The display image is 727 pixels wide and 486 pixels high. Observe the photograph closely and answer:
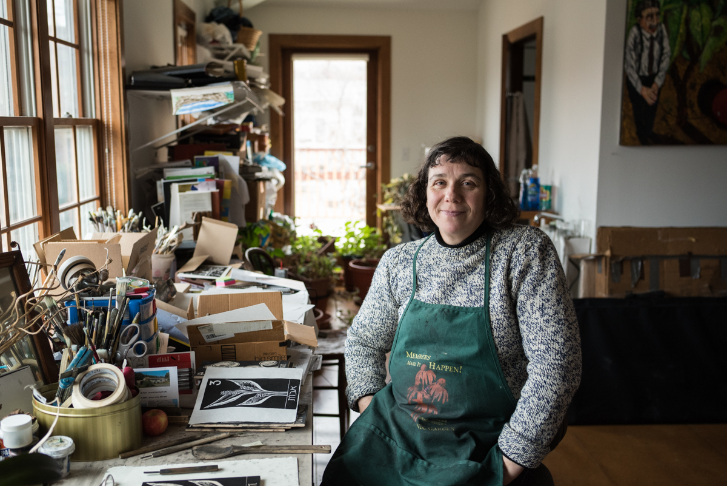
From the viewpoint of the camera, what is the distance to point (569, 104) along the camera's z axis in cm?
361

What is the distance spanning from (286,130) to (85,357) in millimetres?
4702

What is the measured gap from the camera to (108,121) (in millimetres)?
2717

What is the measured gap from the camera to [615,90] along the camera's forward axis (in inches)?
125

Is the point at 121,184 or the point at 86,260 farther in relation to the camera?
the point at 121,184

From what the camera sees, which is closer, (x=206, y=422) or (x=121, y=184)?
(x=206, y=422)

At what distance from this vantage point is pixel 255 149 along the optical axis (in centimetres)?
470

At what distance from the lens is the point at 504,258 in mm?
1432

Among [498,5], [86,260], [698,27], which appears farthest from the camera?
[498,5]

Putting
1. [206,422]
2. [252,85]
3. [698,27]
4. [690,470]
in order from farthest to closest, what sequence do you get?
[252,85]
[698,27]
[690,470]
[206,422]

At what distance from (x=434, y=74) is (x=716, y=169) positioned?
9.76 feet

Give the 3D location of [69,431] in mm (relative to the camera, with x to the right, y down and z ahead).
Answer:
(-537, 344, 1083)

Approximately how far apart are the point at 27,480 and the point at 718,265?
3396 millimetres

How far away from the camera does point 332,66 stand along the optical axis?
18.7 feet

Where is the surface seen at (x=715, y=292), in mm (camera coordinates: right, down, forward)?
(1912, 266, 3211)

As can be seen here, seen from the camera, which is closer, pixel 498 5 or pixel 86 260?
pixel 86 260

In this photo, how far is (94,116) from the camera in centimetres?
264

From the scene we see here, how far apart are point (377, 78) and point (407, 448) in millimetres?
4789

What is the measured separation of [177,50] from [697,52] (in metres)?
2.97

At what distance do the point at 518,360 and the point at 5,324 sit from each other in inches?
44.6

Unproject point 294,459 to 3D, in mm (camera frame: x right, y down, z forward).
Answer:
(-132, 415, 1136)

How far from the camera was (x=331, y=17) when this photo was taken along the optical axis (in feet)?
18.0

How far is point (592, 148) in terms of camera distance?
327 centimetres
